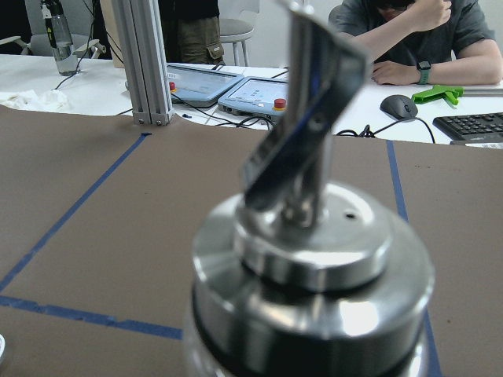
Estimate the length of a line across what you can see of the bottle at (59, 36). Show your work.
Actual size ≈ 6.6 cm
Edges: (49, 39), (70, 34)
Size in the image = √((70 − 49)² + (39 − 34)²) = 22 px
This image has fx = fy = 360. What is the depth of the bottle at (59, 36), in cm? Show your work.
Depth = focal length × actual size / size in the image = 360 × 6.6 / 22 = 108.0 cm
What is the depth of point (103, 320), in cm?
31.9
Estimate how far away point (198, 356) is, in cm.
18.8
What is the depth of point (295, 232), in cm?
16.0
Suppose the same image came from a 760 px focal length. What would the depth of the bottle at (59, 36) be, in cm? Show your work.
Depth = focal length × actual size / size in the image = 760 × 6.6 / 22 = 228.0 cm
